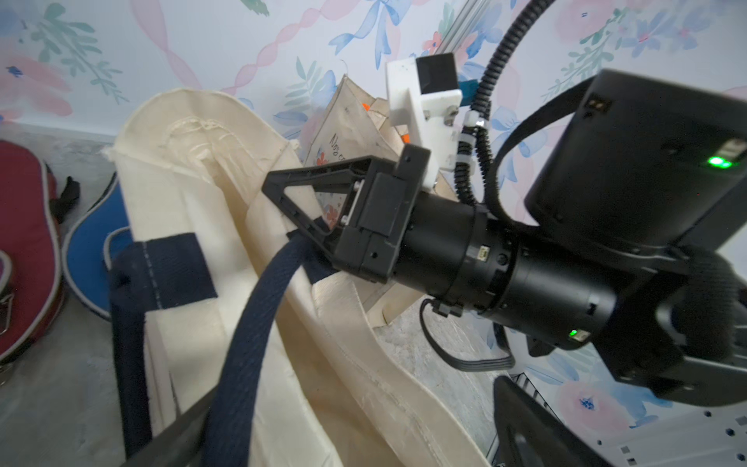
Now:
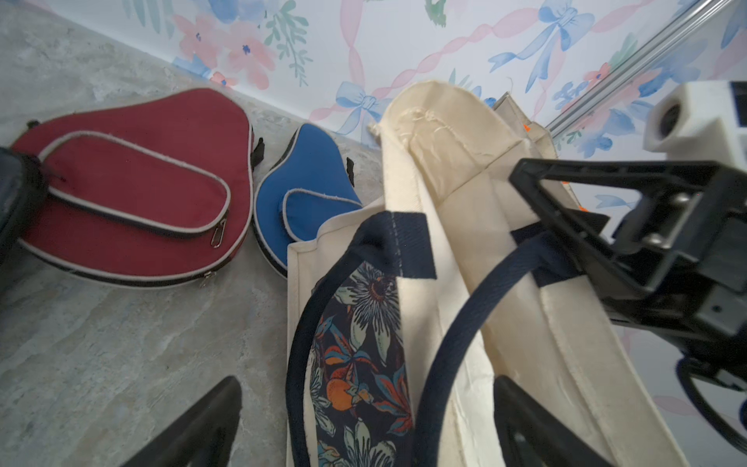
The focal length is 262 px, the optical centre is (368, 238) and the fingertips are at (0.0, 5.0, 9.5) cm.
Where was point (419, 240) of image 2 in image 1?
[186, 263]
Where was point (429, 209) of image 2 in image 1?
[205, 226]
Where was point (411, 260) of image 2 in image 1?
[172, 288]
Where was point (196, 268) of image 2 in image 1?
out of view
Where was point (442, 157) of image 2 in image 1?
[238, 164]
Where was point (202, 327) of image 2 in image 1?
[11, 434]
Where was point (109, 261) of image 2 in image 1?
out of view
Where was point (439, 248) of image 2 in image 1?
[220, 263]
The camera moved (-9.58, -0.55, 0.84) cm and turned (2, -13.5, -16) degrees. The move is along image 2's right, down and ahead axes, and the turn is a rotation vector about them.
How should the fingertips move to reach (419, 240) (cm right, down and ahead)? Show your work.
In image 1: (186, 263)
Lens distortion: small
Without the rotation = (186, 263) rotated by (-2, 13.5, 16) degrees = (264, 231)
Shift in x = 264 - 419 = -155 px
Pixels from centre = 264 - 368 = -104 px
Depth = (focal length * move right - pixels from centre * move ahead) / shift = (262 * (-9.58) - (-104) * 0.84) / (-155) = (-2509.96 - (-87.36)) / (-155) = -2422.6 / (-155) = 15.6 cm
Right of the camera = (x - centre x) * depth / focal length = (419 - 368) * 15.6 / 262 = 3.0 cm
Down from the camera = (y - centre y) * depth / focal length = (240 - 238) * 15.6 / 262 = 0.1 cm
From the fingertips = (right, down, depth) - fingertips = (3.0, 0.1, 15.6) - (0.0, 5.0, 9.5) = (3.0, -4.9, 6.1) cm
Between the fingers? no
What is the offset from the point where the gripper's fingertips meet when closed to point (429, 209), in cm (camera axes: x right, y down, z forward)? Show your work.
In image 1: (205, 226)
Lens distortion: small
Without the rotation = (205, 226) rotated by (-2, 13.5, 16) degrees = (288, 204)
Shift in x = 288 - 429 = -141 px
Pixels from centre = 288 - 368 = -80 px
Depth = (focal length * move right - pixels from centre * move ahead) / shift = (262 * (-9.58) - (-80) * 0.84) / (-141) = (-2509.96 - (-67.2)) / (-141) = -2442.76 / (-141) = 17.3 cm
Right of the camera ~ 4.0 cm
Down from the camera ~ -1.7 cm
From the fingertips = (right, down, depth) - fingertips = (4.0, -1.7, 17.3) - (0.0, 5.0, 9.5) = (4.0, -6.7, 7.8) cm
Between the fingers? no
